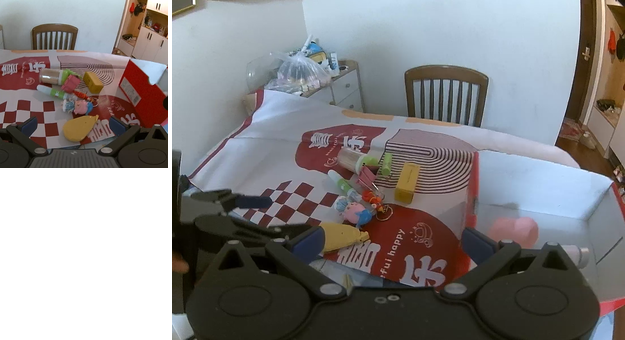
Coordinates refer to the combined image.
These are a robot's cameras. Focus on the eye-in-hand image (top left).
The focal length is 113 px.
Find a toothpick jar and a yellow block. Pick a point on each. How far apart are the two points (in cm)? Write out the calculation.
Toothpick jar: pixel (50, 77), depth: about 31.1 cm
Yellow block: pixel (93, 82), depth: about 31.3 cm
Difference in the image plane: about 12.1 cm
Depth difference = 31.3 - 31.1 = 0.2 cm
Straight-line distance = sqrt(difference in the image plane^2 + depth difference^2) = sqrt(12.1^2 + 0.2^2) = 12.1 cm
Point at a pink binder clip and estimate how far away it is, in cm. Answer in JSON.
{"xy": [70, 83], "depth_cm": 30.1}
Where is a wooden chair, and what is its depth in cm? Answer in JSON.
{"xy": [54, 38], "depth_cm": 106.1}
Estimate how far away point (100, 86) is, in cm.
31.4
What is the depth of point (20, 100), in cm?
26.5
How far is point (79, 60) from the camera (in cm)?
46.6
